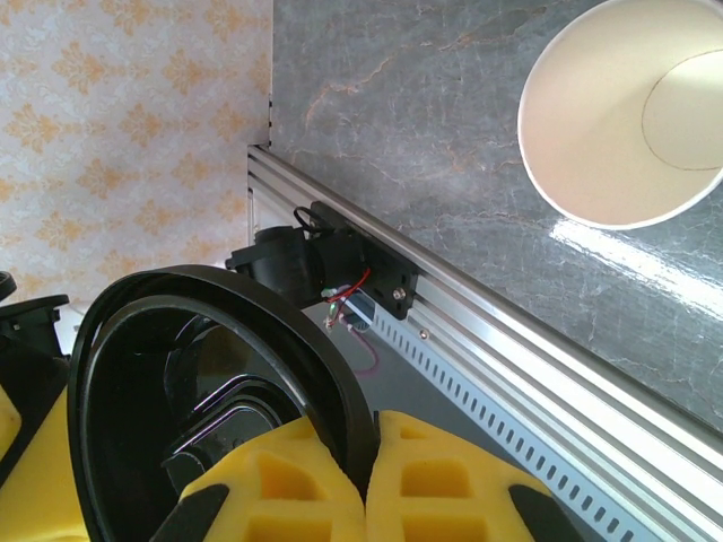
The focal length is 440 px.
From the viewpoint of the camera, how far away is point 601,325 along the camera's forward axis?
312 millimetres

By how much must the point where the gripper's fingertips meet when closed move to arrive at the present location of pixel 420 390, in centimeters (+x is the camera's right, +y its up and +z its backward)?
(6.1, -10.4, -40.5)

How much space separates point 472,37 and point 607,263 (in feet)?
0.652

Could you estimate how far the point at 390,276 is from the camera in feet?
1.579

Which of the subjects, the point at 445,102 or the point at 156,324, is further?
the point at 445,102

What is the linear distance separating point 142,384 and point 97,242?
0.627 meters

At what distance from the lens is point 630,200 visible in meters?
0.198

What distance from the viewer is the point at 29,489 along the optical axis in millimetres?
137

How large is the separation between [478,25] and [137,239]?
58.0 centimetres

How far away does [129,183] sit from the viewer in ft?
2.093

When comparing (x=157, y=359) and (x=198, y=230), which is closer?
(x=157, y=359)

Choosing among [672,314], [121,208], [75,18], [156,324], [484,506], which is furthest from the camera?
[121,208]

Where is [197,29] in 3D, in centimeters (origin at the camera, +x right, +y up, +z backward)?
(-23.1, 32.5, -59.9)

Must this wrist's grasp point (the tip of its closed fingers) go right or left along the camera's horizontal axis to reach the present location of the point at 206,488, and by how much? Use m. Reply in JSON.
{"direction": "left", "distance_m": 0.023}

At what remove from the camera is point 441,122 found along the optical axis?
0.386m

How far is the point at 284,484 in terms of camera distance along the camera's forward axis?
7.2 centimetres

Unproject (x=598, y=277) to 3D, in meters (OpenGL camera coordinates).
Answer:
(0.161, -0.007, -0.305)

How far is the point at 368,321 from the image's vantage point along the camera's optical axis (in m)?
0.552

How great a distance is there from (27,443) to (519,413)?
0.355 m

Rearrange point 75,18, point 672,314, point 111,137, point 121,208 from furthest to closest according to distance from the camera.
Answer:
point 121,208
point 111,137
point 75,18
point 672,314

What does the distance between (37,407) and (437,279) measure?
34.1 cm

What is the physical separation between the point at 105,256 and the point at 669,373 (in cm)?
71.1

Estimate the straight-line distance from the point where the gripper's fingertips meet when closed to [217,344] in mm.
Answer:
47

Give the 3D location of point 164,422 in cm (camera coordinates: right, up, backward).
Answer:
(-5.8, -4.5, -12.6)

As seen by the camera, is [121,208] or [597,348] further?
[121,208]

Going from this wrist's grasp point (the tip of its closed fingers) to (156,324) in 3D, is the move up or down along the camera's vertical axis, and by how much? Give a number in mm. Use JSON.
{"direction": "up", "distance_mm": 21}

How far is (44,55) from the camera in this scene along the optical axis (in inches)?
20.38
